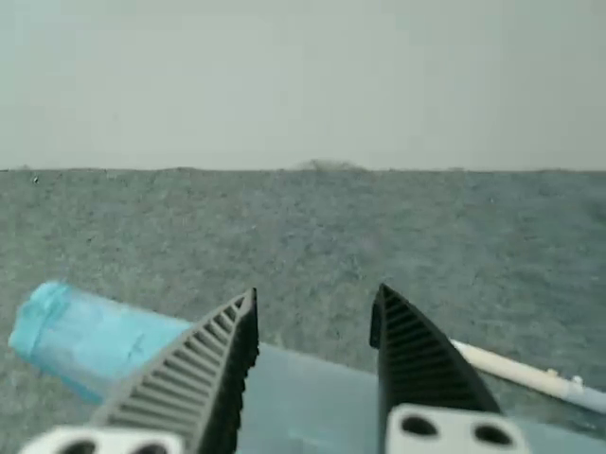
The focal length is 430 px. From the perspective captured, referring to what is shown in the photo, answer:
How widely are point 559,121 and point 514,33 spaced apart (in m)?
0.127

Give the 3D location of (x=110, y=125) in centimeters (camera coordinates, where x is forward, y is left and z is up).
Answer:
(43.9, 19.5, 10.2)

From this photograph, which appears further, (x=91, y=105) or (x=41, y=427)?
(x=91, y=105)

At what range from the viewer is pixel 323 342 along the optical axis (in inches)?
10.92

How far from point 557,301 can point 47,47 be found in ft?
1.575

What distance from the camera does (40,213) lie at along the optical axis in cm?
36.5

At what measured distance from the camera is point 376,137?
47.9cm

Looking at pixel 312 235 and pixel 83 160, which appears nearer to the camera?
pixel 312 235

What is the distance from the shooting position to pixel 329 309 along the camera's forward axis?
0.297 meters

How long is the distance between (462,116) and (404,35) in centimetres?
11.6

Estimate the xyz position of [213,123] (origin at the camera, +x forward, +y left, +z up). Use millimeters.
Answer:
(450, 92, 107)

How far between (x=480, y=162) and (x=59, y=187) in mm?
457

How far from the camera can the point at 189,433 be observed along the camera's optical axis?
0.077 metres

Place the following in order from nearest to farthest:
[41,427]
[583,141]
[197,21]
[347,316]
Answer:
[41,427], [347,316], [197,21], [583,141]

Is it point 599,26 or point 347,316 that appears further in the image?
point 599,26

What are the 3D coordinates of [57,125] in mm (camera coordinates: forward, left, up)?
(433, 246, 101)

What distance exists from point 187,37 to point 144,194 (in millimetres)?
151

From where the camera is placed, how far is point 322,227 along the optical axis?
36.2 cm

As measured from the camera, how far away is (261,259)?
1.083 feet

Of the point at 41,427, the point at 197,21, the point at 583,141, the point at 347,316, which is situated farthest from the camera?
the point at 583,141

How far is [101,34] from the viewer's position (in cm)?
39.0

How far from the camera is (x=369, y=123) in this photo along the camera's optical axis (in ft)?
1.536

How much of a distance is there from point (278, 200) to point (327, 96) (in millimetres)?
132
